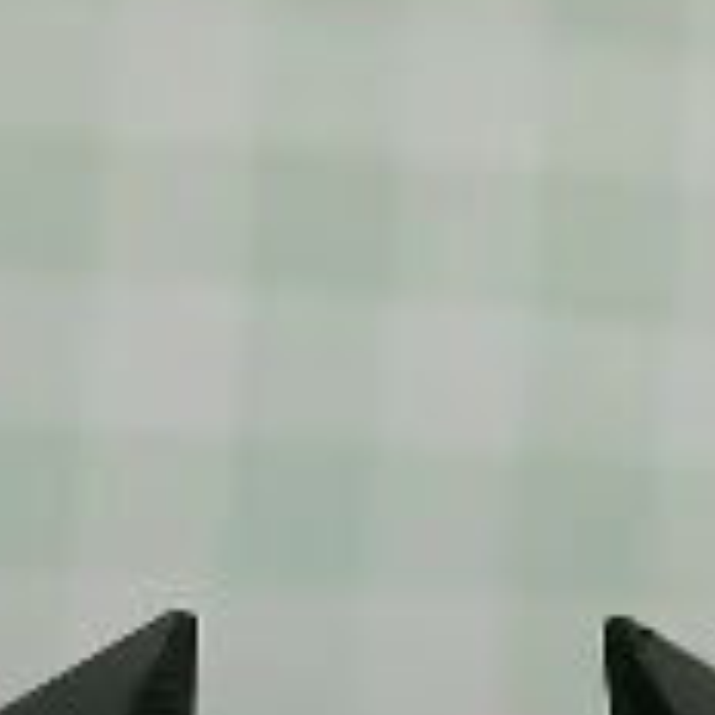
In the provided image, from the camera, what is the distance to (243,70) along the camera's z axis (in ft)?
1.32

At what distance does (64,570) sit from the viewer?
38.5 cm

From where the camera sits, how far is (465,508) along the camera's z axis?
0.40 meters

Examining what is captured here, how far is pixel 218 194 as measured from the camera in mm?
398

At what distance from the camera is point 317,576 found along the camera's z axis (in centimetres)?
39.1

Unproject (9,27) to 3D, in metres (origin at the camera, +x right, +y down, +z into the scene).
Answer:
(-0.091, -0.086, 0.399)

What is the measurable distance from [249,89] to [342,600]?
0.456 feet

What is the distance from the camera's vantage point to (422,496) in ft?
1.30

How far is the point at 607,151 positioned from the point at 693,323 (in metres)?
0.05

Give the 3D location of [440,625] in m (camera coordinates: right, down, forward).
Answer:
(0.022, 0.072, 0.393)

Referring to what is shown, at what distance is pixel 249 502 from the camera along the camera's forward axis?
39.1 centimetres

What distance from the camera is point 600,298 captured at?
0.41m

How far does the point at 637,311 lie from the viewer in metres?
0.41

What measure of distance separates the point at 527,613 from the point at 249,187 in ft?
0.45

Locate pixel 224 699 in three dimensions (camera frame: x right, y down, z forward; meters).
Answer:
(-0.035, 0.090, 0.386)

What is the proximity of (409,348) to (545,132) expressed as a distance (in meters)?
0.07

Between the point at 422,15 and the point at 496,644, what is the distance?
172 millimetres

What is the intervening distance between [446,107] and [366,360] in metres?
0.07
